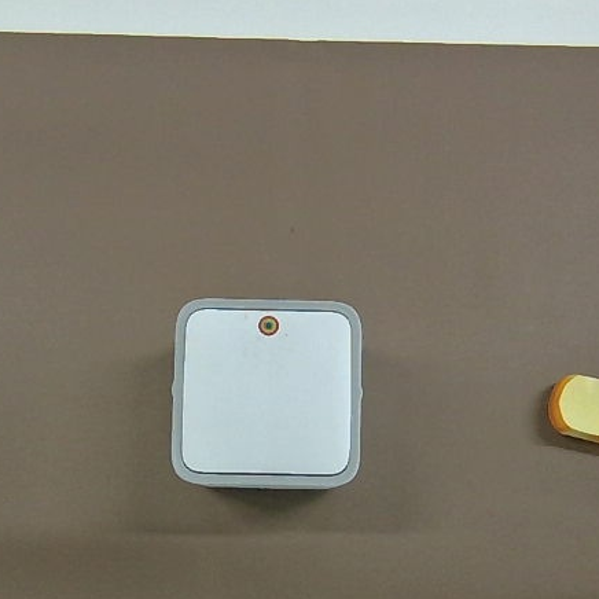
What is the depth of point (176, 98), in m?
0.927
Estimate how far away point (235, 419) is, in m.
0.754
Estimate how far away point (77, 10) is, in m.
0.936
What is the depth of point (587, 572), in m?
0.863
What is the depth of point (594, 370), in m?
0.887
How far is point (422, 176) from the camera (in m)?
0.917
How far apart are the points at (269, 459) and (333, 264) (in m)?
0.237
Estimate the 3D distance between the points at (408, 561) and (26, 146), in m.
0.540
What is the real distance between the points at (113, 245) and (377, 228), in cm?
25.3
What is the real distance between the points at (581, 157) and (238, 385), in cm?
43.1
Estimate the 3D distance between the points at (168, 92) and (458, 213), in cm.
30.9
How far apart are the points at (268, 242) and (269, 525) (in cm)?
26.9
